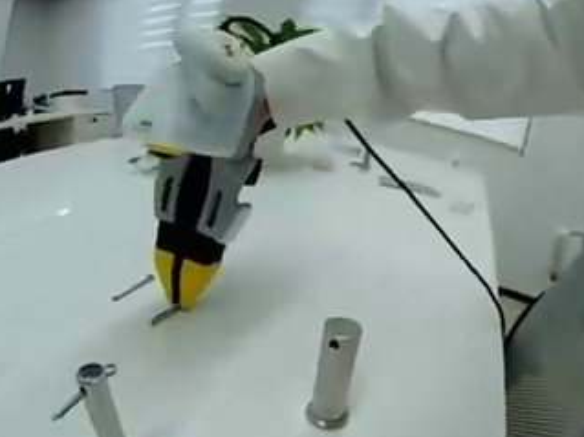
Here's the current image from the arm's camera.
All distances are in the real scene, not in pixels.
straight-line distance pixel 464,211 to pixel 442,415: 25.9 inches
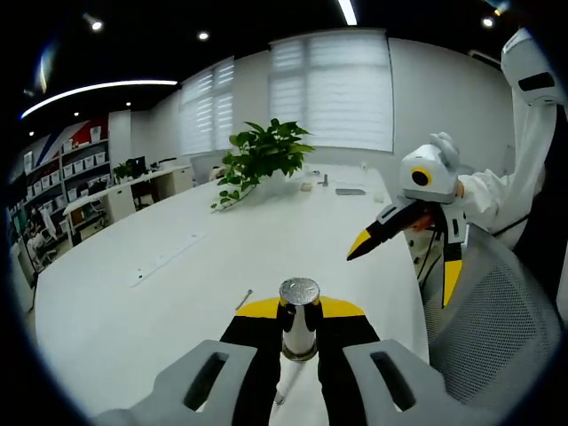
straight-line distance pixel 201,190 to pixel 278,94: 76.6 inches
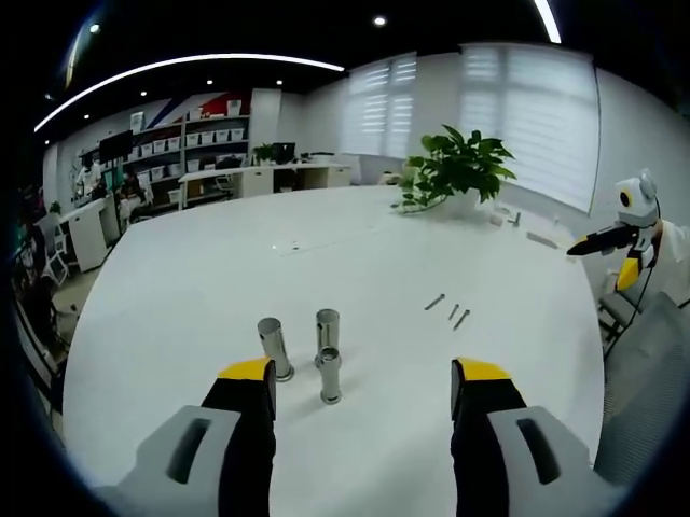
straight-line distance pixel 445,445 to pixel 495,231: 30.6 inches
